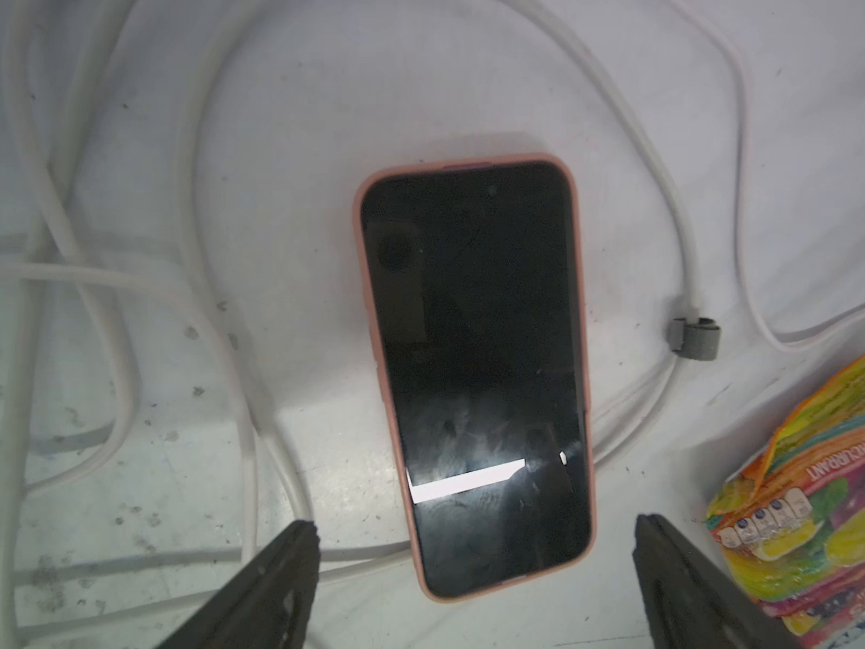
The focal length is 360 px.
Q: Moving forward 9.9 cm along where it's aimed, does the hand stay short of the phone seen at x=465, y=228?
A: No.
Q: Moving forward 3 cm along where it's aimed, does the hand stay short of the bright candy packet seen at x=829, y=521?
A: Yes.
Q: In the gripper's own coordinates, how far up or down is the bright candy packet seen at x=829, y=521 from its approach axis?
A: It's 5.8 cm down.
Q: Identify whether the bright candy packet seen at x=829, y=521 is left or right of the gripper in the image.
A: Right, that's it.
